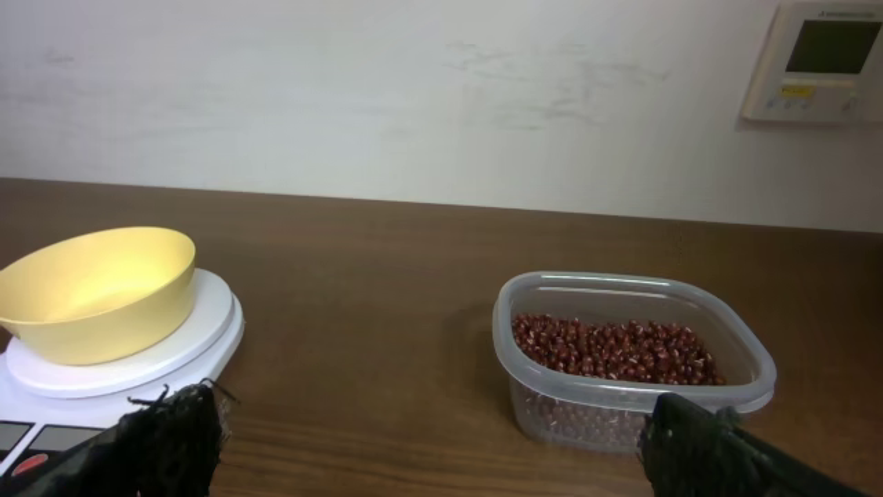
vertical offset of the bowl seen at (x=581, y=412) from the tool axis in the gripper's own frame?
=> 12.1 centimetres down
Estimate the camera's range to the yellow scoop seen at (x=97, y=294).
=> 34.0 centimetres
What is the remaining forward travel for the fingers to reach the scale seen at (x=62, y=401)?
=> 13.8 centimetres
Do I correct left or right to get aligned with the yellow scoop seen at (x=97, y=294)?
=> Left
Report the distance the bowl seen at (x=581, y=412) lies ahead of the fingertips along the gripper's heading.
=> 12.3 centimetres
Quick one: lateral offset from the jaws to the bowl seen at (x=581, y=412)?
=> 8.2 centimetres right
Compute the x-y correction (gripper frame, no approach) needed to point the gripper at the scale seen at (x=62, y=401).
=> 23.4 centimetres left, 13.0 centimetres down
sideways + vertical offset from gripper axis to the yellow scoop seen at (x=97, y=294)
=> 26.2 centimetres left, 10.2 centimetres down
